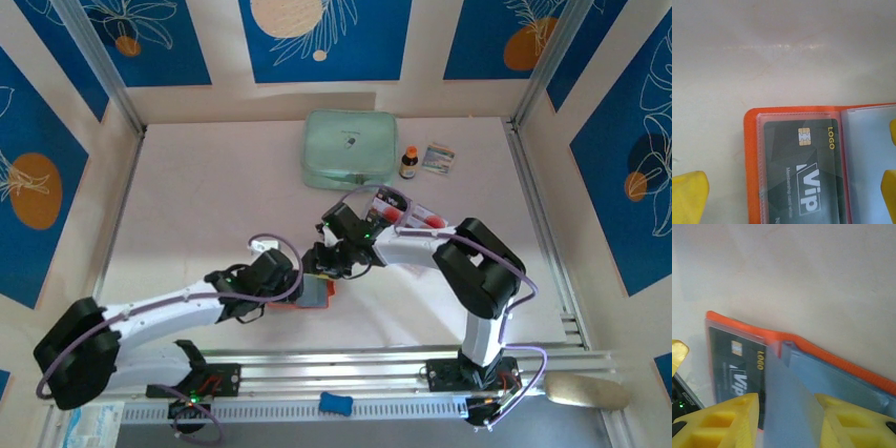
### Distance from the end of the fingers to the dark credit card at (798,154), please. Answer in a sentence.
I estimate 2.1 cm.

